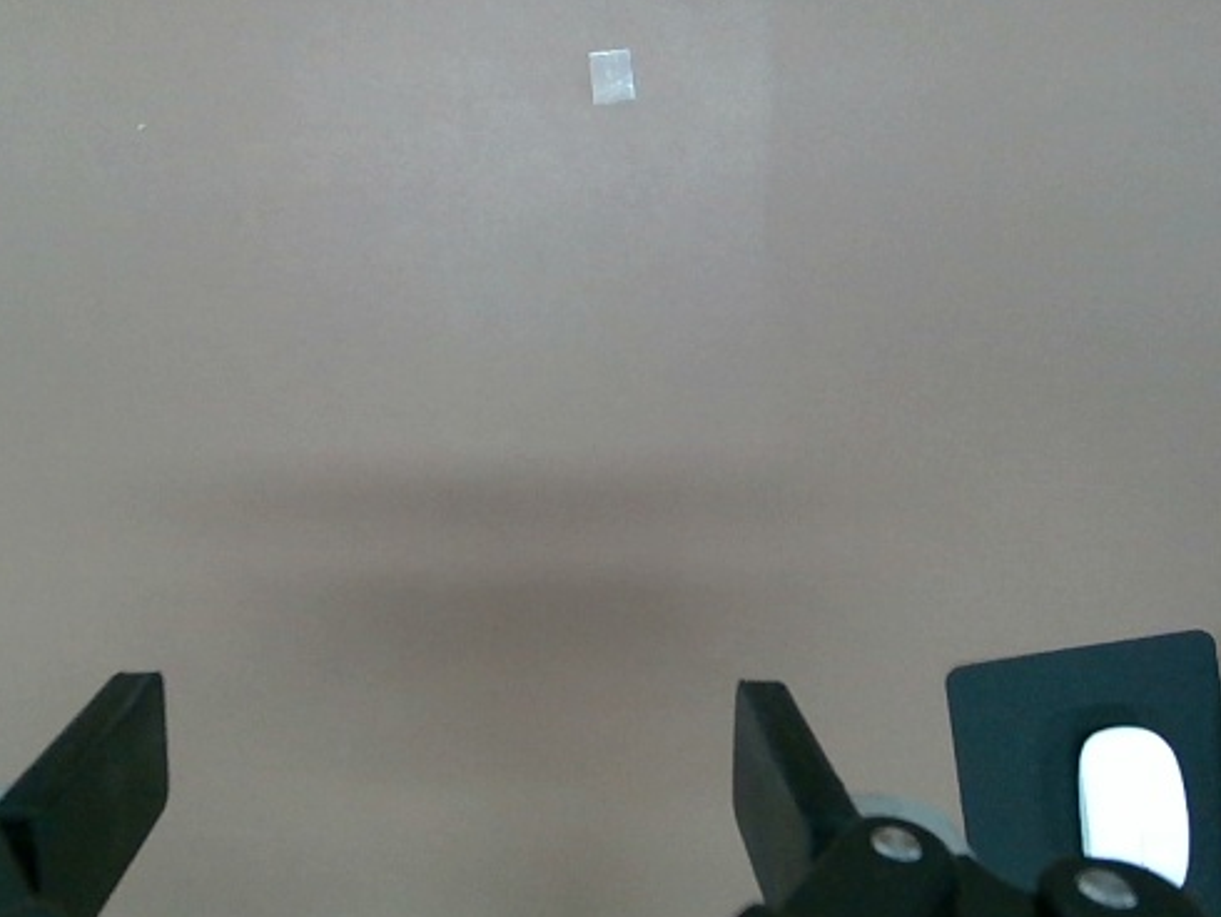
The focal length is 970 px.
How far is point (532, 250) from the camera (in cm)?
56.7
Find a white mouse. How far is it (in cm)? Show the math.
Location: (1137, 803)
Opposite edges: (1080, 804), (1187, 804)
Size in the image = 1187 - 1080 = 107 px
Physical size ≈ 6.1 cm
Depth = focal length * physical size / size in the image = 970 * 6.1 / 107 = 55.3 cm
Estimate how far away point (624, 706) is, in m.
0.589
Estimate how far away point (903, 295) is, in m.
0.564
